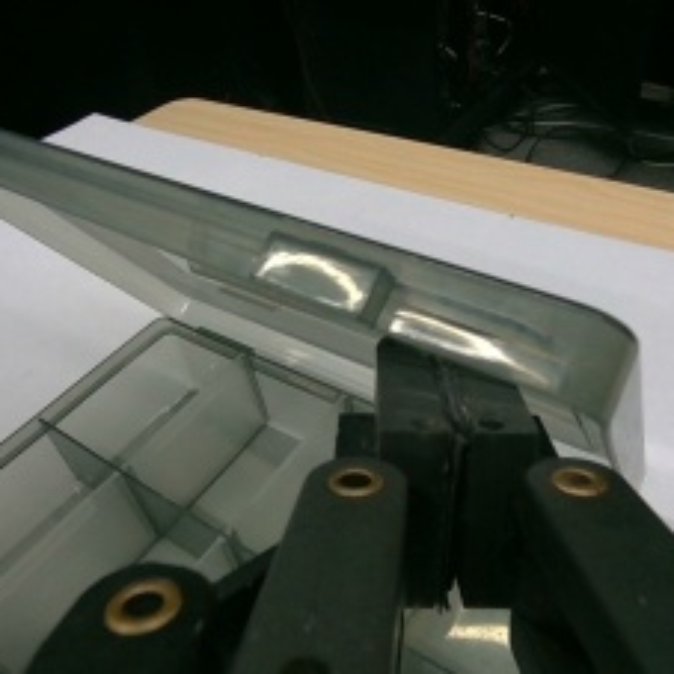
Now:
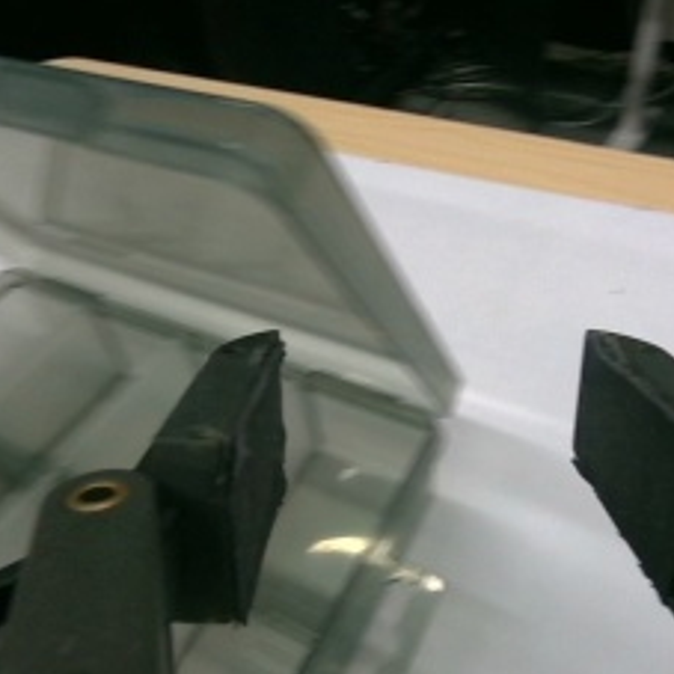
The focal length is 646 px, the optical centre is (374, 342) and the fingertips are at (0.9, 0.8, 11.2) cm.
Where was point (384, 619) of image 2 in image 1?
out of view
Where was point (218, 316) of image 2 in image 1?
[369, 378]
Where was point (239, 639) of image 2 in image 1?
out of view
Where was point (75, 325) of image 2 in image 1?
[229, 376]
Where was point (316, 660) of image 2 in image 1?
out of view
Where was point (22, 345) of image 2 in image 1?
[175, 393]
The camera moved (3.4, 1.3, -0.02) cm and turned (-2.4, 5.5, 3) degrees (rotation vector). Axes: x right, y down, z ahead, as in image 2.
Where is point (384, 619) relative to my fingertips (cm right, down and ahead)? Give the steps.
Same point in image 1: out of view, so can't triangulate
Depth ~ 15.6 cm
Right of the camera = (x - centre x) * depth / focal length = (384 - 374) * 15.6 / 646 = 0.2 cm
Down from the camera = (y - centre y) * depth / focal length = (619 - 342) * 15.6 / 646 = 6.7 cm
From the fingertips = (right, down, depth) - fingertips = (0.2, 6.7, 15.6) - (0.9, 0.8, 11.2) = (-0.7, 5.9, 4.4) cm
Between the fingers? no
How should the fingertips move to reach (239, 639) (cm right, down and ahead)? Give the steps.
Same point in image 1: out of view, so can't triangulate
Depth ~ 19.0 cm
Right of the camera = (x - centre x) * depth / focal length = (239 - 374) * 19.0 / 646 = -4.0 cm
Down from the camera = (y - centre y) * depth / focal length = (639 - 342) * 19.0 / 646 = 8.7 cm
From the fingertips = (right, down, depth) - fingertips = (-4.0, 8.7, 19.0) - (0.9, 0.8, 11.2) = (-4.9, 7.9, 7.8) cm
Between the fingers? no
